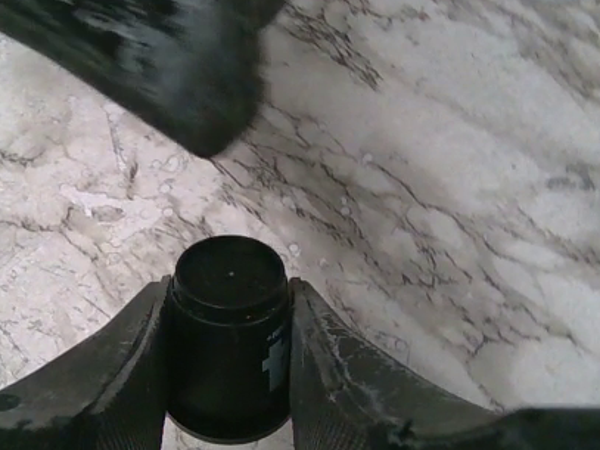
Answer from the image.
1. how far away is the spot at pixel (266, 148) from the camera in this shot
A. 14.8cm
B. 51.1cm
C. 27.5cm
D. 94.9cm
C
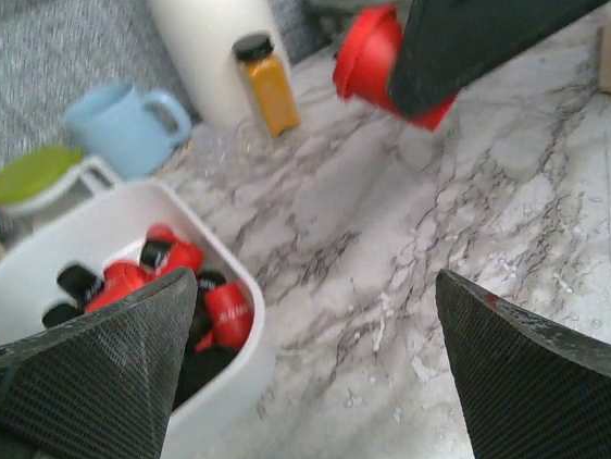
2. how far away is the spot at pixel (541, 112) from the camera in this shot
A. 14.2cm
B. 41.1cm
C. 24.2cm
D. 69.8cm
B
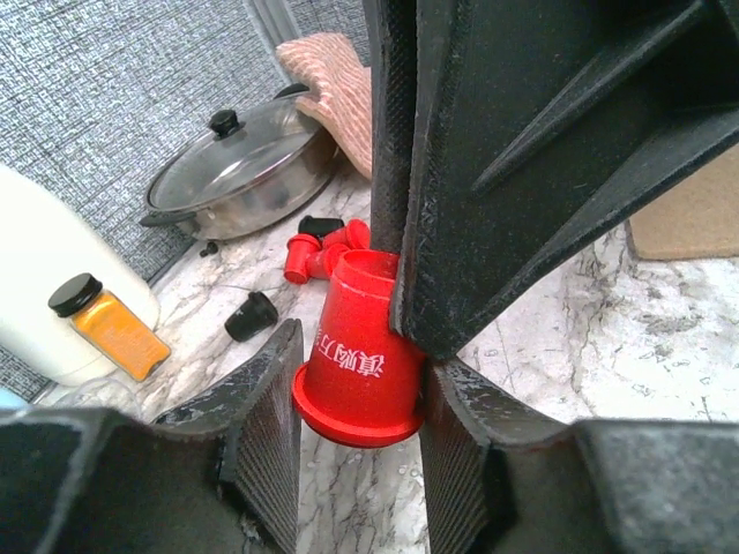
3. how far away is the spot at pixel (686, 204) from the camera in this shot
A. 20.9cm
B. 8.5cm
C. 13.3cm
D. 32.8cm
D
